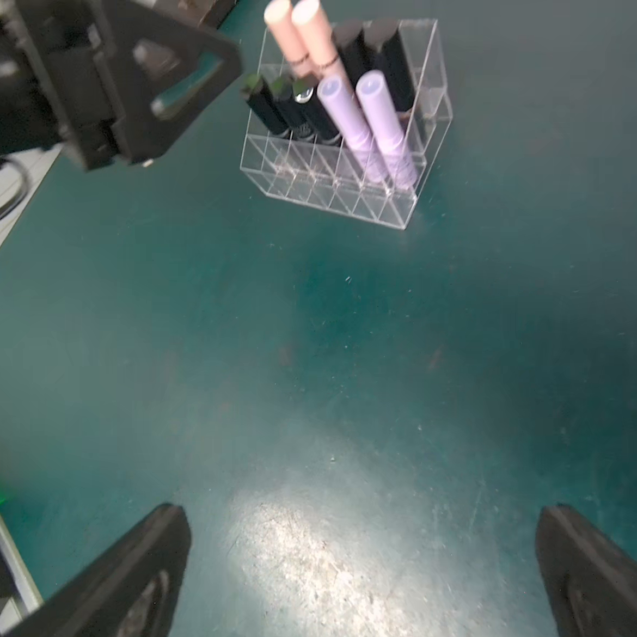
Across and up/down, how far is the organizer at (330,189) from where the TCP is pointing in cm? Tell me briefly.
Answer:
That's 2.3 cm to the left and 4.0 cm up.
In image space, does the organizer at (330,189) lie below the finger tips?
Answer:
No.
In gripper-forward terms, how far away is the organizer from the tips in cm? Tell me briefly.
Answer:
27.0 cm.
